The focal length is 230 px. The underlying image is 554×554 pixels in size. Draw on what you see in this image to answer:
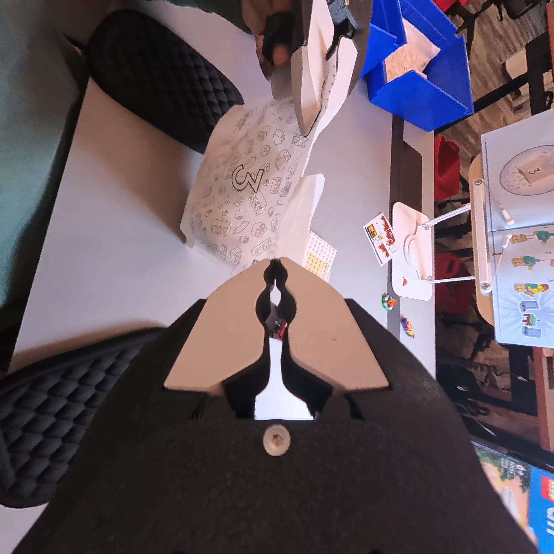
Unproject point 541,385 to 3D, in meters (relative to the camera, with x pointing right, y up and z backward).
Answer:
(1.269, -0.522, -1.116)

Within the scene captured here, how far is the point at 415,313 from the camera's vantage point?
1.839ft

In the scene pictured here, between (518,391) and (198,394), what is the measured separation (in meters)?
1.830

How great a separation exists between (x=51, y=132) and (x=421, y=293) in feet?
2.290

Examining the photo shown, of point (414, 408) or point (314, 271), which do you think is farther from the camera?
point (314, 271)

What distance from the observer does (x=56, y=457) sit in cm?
21.3

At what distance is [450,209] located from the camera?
7.557ft

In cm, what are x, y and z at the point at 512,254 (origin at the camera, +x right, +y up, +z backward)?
(38.5, 3.8, -38.1)

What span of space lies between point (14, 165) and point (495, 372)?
259.4 cm

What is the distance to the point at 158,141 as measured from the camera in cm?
30.1

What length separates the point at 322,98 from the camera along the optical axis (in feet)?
0.620

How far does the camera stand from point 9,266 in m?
0.217

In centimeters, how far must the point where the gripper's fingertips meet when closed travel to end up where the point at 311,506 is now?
11.4

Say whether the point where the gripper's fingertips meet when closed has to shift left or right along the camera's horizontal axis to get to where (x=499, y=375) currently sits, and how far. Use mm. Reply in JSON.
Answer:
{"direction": "right", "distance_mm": 1786}

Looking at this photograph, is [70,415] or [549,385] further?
[549,385]

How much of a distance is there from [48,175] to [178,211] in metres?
0.126

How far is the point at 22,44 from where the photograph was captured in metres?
0.193

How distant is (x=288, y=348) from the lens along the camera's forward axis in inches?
2.96

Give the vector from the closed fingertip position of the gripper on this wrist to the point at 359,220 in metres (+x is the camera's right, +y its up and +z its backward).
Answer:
(0.172, 0.110, -0.341)

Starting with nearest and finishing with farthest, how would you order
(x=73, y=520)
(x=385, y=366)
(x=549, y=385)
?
1. (x=73, y=520)
2. (x=385, y=366)
3. (x=549, y=385)

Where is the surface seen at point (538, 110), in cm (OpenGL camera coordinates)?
(155.7, 99.3, -138.3)

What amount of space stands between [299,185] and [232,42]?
0.347m

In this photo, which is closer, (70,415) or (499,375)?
(70,415)

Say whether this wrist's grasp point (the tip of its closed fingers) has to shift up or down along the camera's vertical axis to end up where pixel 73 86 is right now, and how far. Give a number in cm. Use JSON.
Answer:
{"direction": "up", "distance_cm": 20.1}

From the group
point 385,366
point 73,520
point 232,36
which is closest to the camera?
point 73,520

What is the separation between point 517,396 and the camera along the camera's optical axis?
123.4 centimetres

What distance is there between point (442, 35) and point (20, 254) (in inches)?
38.16
